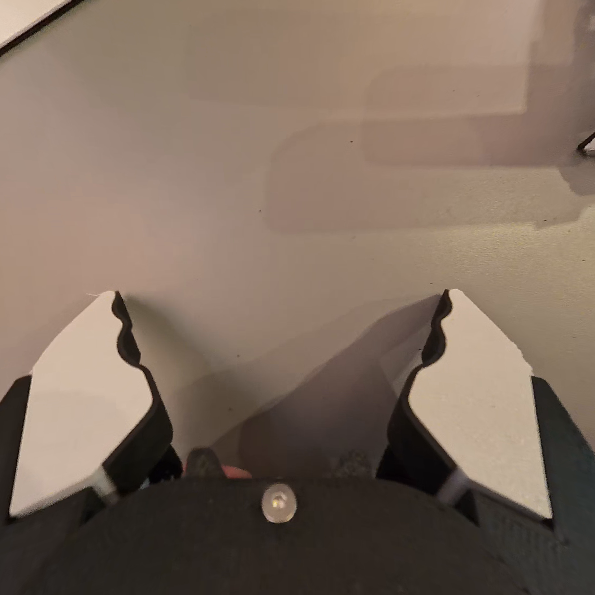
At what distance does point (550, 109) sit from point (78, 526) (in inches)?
8.91

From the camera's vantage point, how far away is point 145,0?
0.471 ft

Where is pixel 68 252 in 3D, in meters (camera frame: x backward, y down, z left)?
(-0.131, -0.021, 0.108)

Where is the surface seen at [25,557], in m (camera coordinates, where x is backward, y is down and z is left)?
(-0.043, 0.041, 0.043)

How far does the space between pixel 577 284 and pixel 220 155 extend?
175mm

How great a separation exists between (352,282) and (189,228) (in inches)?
3.17

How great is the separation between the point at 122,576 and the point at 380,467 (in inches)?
4.49

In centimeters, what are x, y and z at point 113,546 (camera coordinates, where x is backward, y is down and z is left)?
(-4.2, 3.8, 2.8)

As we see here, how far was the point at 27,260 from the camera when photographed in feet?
0.426

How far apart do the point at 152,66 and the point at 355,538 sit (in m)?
0.197

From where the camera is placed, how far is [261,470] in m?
0.127

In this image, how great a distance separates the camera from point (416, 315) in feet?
0.446

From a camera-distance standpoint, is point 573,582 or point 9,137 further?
point 9,137

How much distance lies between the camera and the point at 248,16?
14.5cm

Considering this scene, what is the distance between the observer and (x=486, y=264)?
0.139 metres

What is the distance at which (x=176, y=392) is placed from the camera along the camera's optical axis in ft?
0.420

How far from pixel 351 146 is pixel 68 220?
5.48 inches

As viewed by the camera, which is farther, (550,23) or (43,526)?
(550,23)

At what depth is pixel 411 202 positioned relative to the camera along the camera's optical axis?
14.0cm

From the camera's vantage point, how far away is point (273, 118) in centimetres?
14.1

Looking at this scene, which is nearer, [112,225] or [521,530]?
[521,530]
